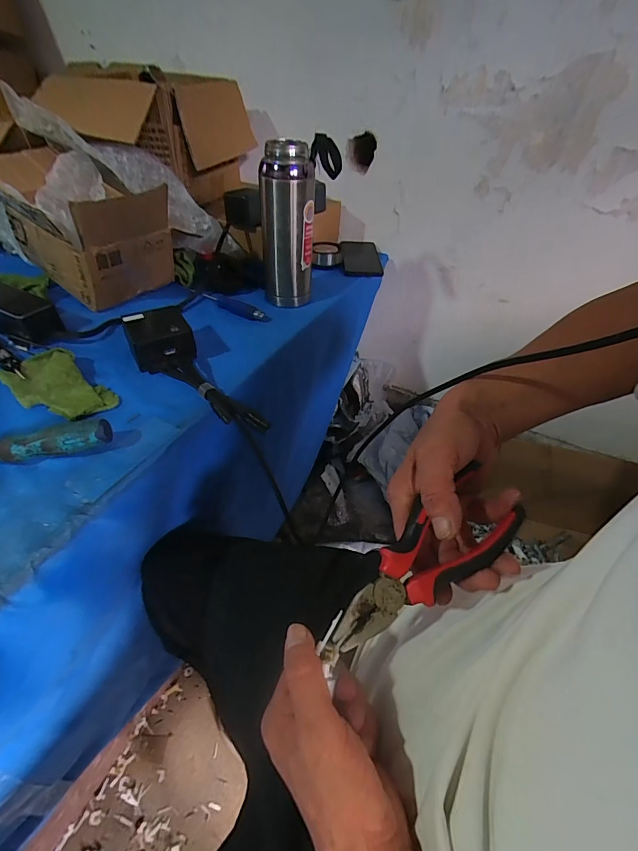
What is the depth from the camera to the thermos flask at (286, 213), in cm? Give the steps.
Edge pixels: (286, 139), (286, 307)
Actual span across the view: about 25.7 cm
Span in the image = 307 - 139 = 168 px
Focal length: about 390 px
Depth = focal length * actual span / span in the image = 390 * 25.7 / 168 = 59.7 cm
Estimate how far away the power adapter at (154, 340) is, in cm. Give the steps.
Edge pixels: (130, 350), (193, 332)
Actual span across the view: about 8.5 cm
Span in the image = sqrt((193 - 130)^2 + (350 - 332)^2) = 66 px
Depth = focal length * actual span / span in the image = 390 * 8.5 / 66 = 50.2 cm
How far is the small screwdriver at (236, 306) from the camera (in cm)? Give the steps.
Edge pixels: (203, 293), (270, 320)
Actual span across the view: about 11.6 cm
Span in the image = sqrt((270 - 203)^2 + (320 - 293)^2) = 72 px
Depth = focal length * actual span / span in the image = 390 * 11.6 / 72 = 62.8 cm
